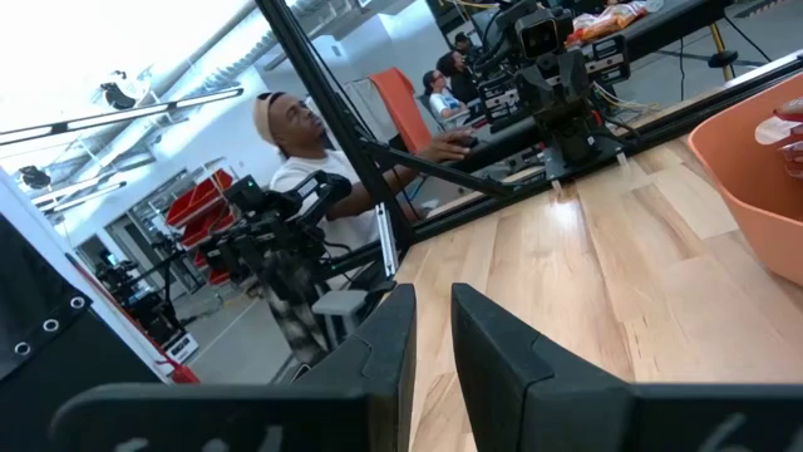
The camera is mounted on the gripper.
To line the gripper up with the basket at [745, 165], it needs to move 264 mm right.
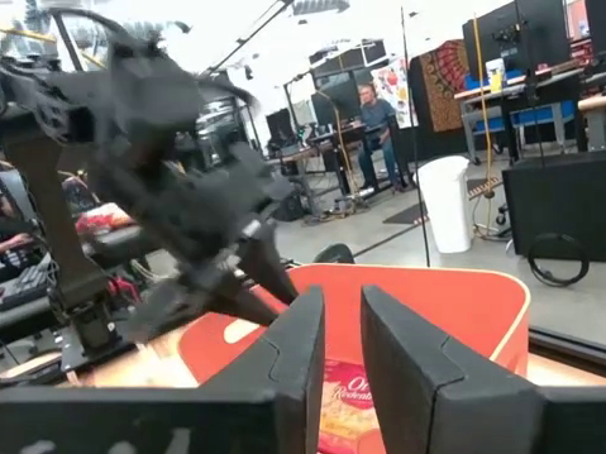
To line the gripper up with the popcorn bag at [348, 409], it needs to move 25 mm right.
